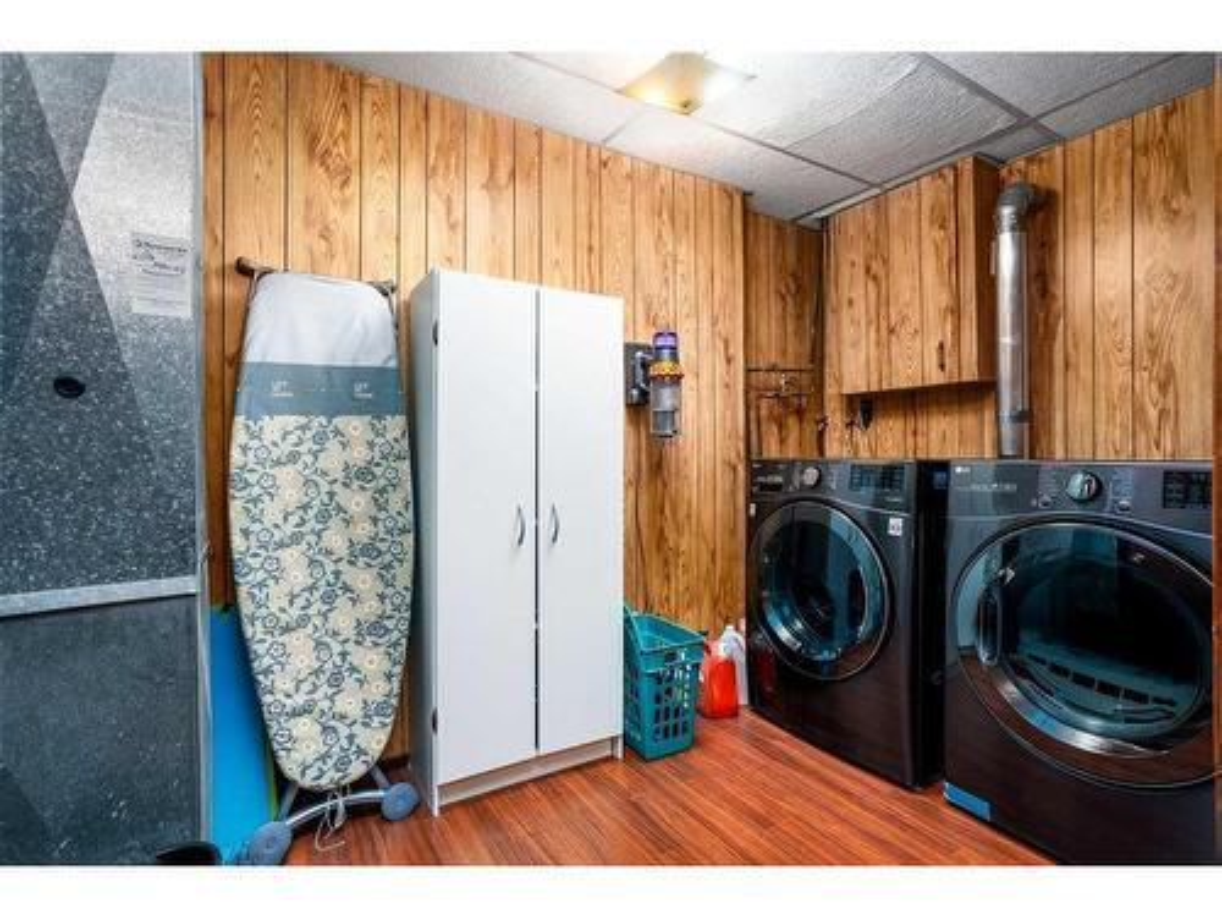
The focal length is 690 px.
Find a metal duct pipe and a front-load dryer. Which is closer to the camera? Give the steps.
Metal duct pipe: pixel (1013, 319), depth ≈ 210.3 cm
Front-load dryer: pixel (1083, 654), depth ≈ 152.2 cm
Compare the depths: 152.2 < 210.3
Closer: front-load dryer
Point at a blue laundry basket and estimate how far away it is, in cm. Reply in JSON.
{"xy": [658, 685], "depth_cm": 196.3}
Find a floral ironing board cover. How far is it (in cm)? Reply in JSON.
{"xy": [323, 524], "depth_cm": 166.5}
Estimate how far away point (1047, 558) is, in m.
1.549
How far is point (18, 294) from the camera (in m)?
1.096
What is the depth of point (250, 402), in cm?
161.6
